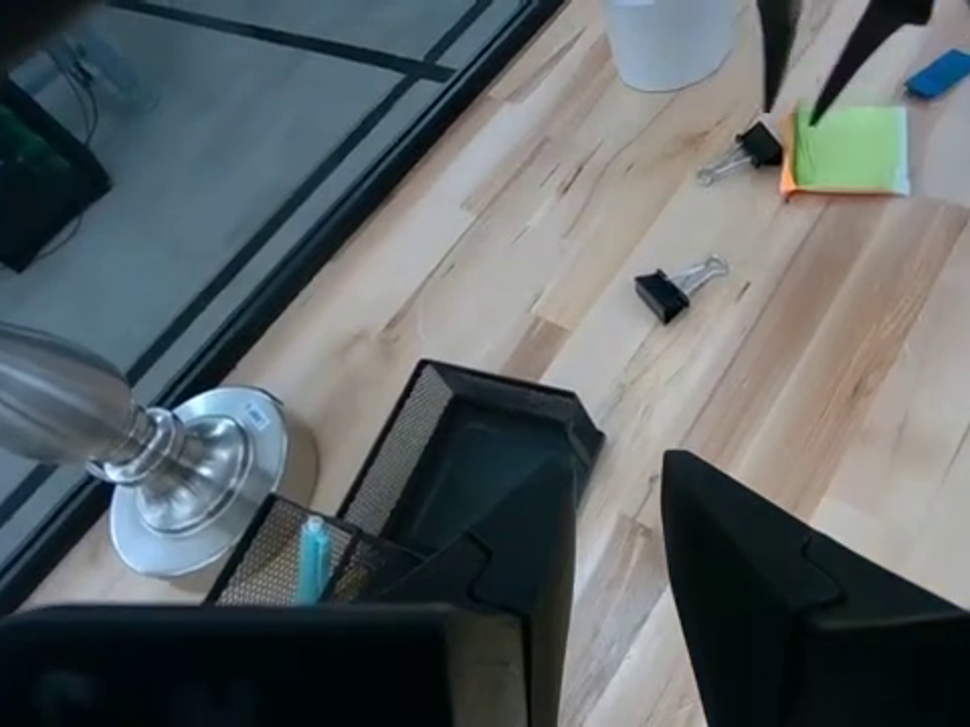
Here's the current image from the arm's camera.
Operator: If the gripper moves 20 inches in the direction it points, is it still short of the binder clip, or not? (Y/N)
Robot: N
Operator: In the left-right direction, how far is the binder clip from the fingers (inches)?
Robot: right: 2.3 inches
